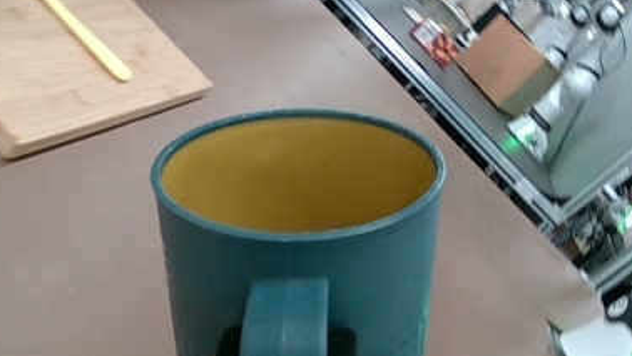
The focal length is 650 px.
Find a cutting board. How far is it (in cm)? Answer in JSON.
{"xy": [30, 89], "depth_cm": 47.9}
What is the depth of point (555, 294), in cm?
130.4
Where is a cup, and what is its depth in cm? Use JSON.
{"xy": [298, 214], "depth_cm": 20.7}
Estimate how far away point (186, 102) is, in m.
0.696
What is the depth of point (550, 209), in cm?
215.0
